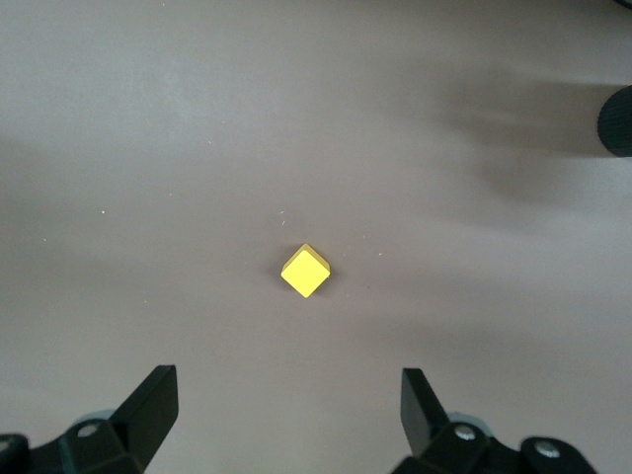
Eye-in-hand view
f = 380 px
Relative to the camera, the spot at (318, 210) sits at a depth of 0.554 m.
The distance separating the spot at (504, 335) and the spot at (318, 210) is roughly 0.341 m.
The estimated distance from the spot at (281, 397) to the spot at (185, 108) is 0.460 m.
